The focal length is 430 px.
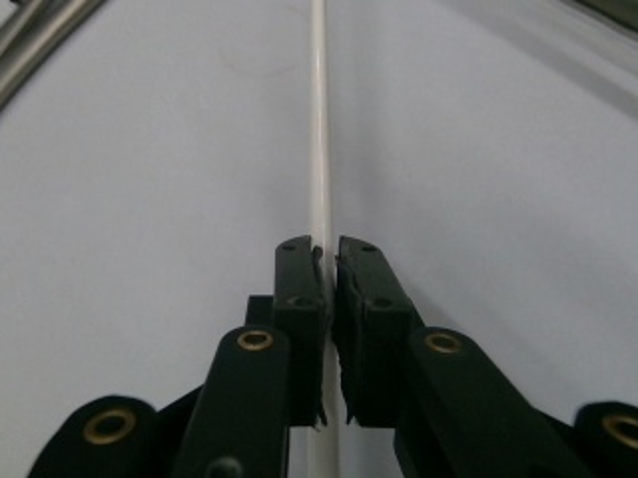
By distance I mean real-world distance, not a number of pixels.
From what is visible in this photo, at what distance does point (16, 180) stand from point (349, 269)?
134mm

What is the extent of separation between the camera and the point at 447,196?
14.5 cm

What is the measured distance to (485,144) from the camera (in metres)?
0.152

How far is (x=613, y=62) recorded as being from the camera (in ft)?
0.540

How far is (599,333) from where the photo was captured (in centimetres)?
12.7

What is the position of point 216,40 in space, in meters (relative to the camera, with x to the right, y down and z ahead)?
(-0.042, -0.081, 0.173)

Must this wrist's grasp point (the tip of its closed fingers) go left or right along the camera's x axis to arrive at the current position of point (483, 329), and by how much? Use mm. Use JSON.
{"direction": "right", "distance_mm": 48}

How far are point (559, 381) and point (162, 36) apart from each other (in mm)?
186

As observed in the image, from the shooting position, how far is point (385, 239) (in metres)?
0.139

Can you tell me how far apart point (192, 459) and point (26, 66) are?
185 millimetres

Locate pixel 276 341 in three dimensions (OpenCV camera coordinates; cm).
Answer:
(-0.7, 1.7, 7.0)

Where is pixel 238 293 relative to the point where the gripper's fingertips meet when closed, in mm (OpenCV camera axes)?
(-24, 8, 19)

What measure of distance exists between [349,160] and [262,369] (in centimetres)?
10.0

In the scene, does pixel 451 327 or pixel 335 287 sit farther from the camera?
pixel 451 327

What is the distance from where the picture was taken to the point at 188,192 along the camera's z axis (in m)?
0.146

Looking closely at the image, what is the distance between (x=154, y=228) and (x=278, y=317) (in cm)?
8.3

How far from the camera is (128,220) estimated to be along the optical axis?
14.2 cm

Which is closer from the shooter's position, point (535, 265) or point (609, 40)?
point (535, 265)

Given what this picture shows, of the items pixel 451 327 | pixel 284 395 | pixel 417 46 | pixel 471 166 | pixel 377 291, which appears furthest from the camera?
pixel 417 46

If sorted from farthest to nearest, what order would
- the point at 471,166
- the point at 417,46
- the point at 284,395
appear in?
1. the point at 417,46
2. the point at 471,166
3. the point at 284,395

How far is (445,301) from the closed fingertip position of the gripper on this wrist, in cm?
4.4

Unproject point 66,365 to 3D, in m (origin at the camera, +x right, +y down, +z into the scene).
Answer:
(-0.076, 0.038, 0.124)

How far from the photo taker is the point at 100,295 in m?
0.132

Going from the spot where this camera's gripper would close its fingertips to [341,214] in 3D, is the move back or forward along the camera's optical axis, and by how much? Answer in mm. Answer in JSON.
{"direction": "forward", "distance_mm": 30}

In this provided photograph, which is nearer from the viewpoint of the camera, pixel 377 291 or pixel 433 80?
pixel 377 291

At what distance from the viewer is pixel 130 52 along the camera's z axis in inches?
6.76

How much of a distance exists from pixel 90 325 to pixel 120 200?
0.144 ft
